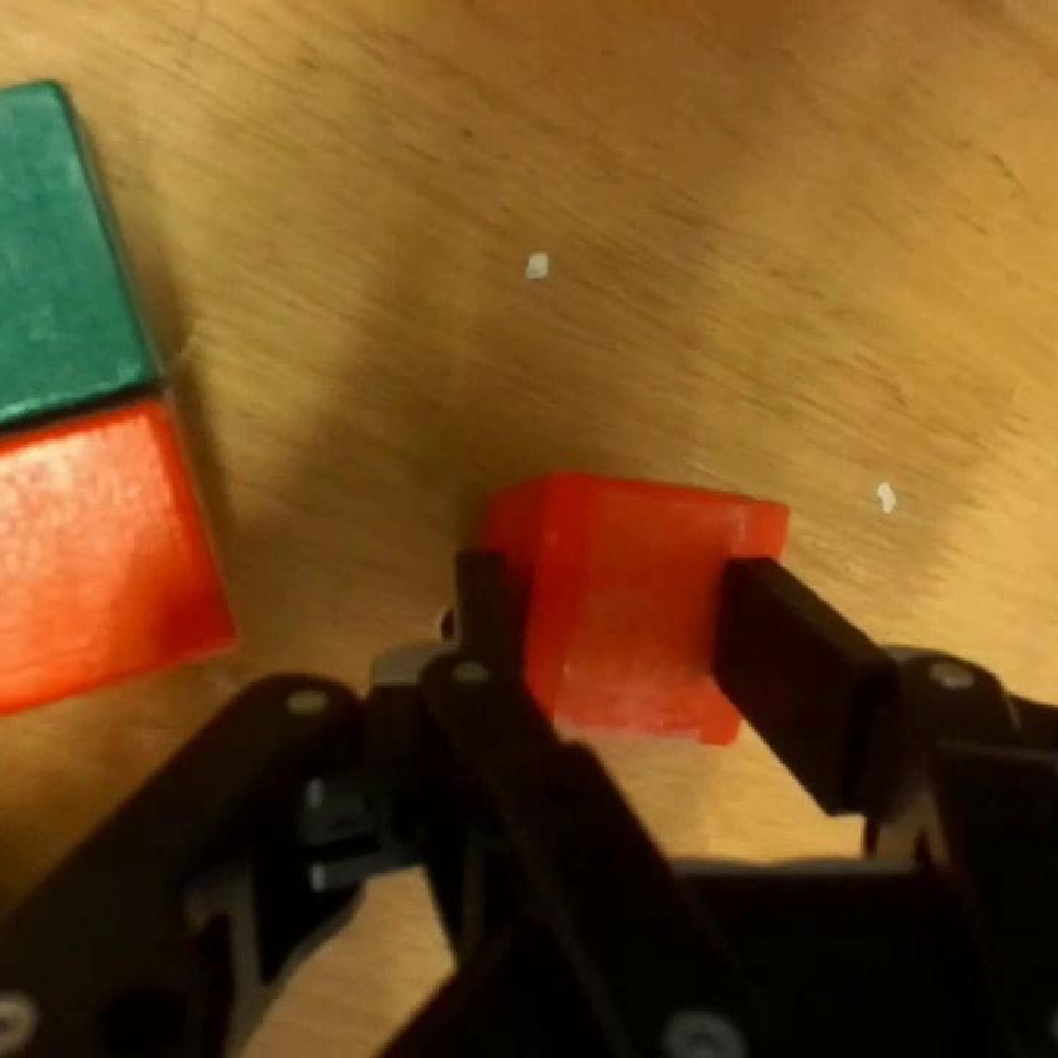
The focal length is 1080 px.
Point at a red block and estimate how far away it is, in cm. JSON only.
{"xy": [619, 548], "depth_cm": 15.8}
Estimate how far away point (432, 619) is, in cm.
19.2
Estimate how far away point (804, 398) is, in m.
0.200
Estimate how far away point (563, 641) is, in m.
0.158
